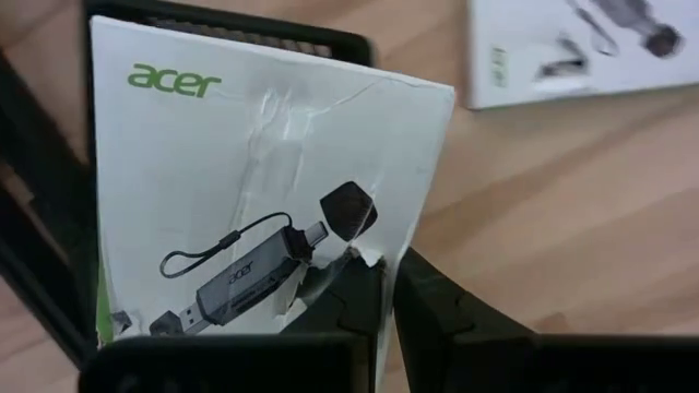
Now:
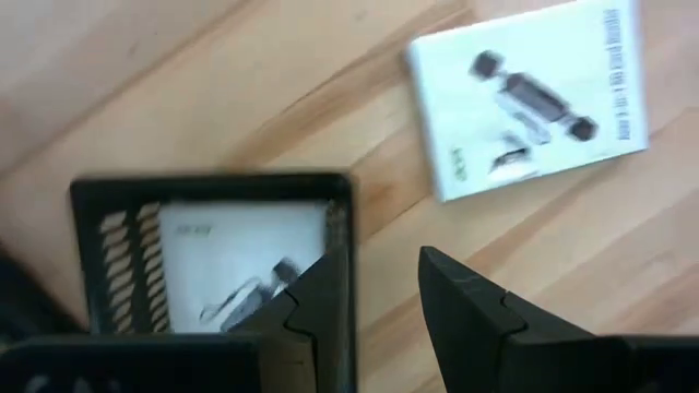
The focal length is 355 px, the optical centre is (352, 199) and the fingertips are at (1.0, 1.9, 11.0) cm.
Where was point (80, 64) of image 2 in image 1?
out of view
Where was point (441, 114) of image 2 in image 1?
[490, 6]
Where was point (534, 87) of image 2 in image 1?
out of view
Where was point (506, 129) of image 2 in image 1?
[564, 30]
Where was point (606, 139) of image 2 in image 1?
[690, 58]
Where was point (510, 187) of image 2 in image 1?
[558, 103]
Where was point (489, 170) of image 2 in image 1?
[534, 78]
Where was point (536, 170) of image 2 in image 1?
[593, 86]
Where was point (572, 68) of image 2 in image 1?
out of view
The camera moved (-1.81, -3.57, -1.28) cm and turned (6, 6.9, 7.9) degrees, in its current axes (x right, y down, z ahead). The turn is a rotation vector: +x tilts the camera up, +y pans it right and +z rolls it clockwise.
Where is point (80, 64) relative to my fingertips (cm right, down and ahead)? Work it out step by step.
Same point in image 1: out of view, so can't triangulate
Depth ≈ 18.8 cm
Right of the camera ≈ -14.6 cm
Down from the camera ≈ -7.3 cm
Offset = (right, down, depth) - fingertips = (-14.6, -7.3, 18.8) - (1.0, 1.9, 11.0) = (-15.6, -9.2, 7.8) cm
Between the fingers? no
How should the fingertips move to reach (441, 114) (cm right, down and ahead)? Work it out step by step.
Same point in image 1: (490, 6)
Lens distortion: small
With the camera's turn undone = (490, 6) rotated by (-6, -6.9, -7.9) degrees = (415, 44)
Shift in y = 44 - 114 = -70 px
Pixels from centre = 44 - 199 = -155 px
Depth = (focal length * move down - pixels from centre * move ahead) / shift = (355 * (-3.57) - (-155) * (-1.28)) / (-70) = (-1267.35 - 198.4) / (-70) = -1465.75 / (-70) = 20.9 cm
Right of the camera = (x - centre x) * depth / focal length = (441 - 352) * 20.9 / 355 = 5.2 cm
Down from the camera = (y - centre y) * depth / focal length = (114 - 199) * 20.9 / 355 = -5.0 cm
Offset = (right, down, depth) - fingertips = (5.2, -5.0, 20.9) - (1.0, 1.9, 11.0) = (4.2, -6.9, 9.9) cm
Between the fingers? no
